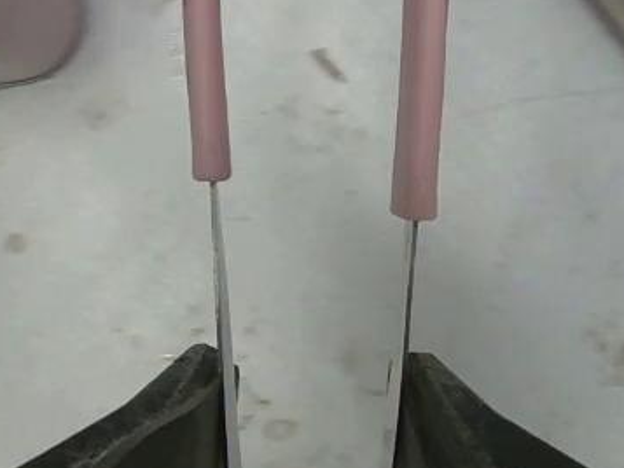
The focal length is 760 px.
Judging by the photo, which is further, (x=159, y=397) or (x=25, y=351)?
(x=25, y=351)

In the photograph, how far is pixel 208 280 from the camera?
23.4cm

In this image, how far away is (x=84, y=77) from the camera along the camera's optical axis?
0.757ft

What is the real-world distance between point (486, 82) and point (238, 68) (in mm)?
73

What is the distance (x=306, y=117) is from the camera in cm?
22.8

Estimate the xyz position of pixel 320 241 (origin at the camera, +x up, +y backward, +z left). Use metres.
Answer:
(-0.003, -0.231, -0.003)

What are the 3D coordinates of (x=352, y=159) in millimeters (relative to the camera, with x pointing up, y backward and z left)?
(22, -229, -12)

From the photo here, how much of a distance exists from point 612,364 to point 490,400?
0.039 metres

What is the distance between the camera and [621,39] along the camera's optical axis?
22.2cm

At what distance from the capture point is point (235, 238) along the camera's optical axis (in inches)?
9.15

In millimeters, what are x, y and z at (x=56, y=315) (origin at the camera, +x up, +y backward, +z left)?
(-26, -237, 80)

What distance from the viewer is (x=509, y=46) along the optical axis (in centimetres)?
22.4

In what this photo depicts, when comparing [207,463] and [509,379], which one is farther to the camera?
[509,379]

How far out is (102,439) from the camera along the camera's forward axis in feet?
0.307

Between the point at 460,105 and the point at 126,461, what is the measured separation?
0.168 metres

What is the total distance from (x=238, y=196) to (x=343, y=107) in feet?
0.135

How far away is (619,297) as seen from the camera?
8.98 inches

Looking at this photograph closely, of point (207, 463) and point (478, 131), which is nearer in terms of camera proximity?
point (207, 463)

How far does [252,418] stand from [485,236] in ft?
0.300

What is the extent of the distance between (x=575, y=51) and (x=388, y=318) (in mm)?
96

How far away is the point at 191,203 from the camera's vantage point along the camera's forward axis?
232mm
